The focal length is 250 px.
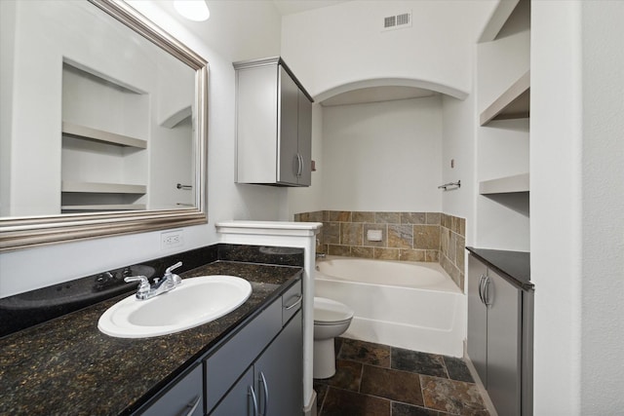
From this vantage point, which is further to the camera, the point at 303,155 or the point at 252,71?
the point at 303,155

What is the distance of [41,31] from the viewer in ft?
2.62

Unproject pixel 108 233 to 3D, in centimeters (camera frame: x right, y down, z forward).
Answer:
(-77, 10, 96)

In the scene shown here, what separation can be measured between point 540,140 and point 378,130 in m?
2.48

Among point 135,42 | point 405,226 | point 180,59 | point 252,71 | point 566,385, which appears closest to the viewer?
point 566,385

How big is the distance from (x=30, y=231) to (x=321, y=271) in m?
2.56

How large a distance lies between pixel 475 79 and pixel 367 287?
1.99 m

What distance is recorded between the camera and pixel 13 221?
717 millimetres

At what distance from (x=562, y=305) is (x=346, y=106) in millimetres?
3236

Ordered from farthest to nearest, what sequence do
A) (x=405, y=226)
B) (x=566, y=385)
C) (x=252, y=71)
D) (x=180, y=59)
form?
(x=405, y=226) → (x=252, y=71) → (x=180, y=59) → (x=566, y=385)

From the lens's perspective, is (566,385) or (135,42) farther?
(135,42)

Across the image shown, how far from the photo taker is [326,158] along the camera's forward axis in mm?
3721

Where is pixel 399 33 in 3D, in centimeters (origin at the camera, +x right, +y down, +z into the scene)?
(78, -155, 226)

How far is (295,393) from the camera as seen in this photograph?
1294 millimetres

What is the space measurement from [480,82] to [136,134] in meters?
2.37

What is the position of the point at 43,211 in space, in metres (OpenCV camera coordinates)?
(-0.84, 0.01, 0.79)

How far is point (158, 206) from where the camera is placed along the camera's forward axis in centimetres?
121

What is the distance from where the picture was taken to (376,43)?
91.1 inches

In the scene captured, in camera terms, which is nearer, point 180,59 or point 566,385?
point 566,385

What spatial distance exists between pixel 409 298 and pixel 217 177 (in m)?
1.92

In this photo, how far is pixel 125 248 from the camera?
40.4 inches

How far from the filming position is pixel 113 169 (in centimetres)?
102

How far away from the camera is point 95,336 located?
2.29ft
